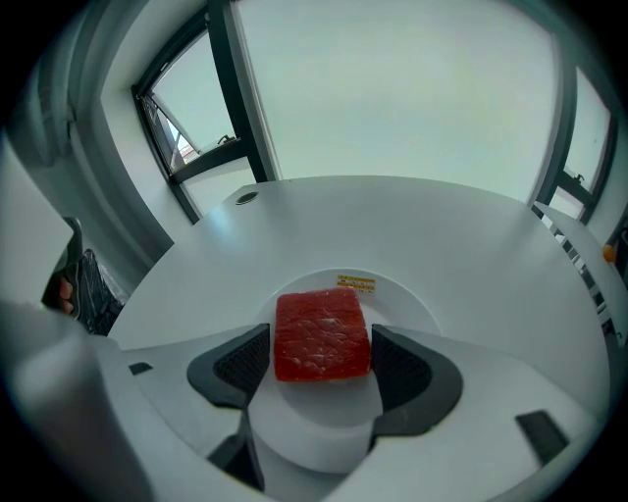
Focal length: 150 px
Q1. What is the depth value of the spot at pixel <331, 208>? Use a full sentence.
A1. From where the picture was taken, the spot at pixel <331, 208> is about 263 mm away.

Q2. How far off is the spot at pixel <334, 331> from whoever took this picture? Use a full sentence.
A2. From the viewpoint of this photo, the spot at pixel <334, 331> is 94 mm away.

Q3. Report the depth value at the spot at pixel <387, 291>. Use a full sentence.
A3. The picture puts the spot at pixel <387, 291> at a depth of 124 mm.

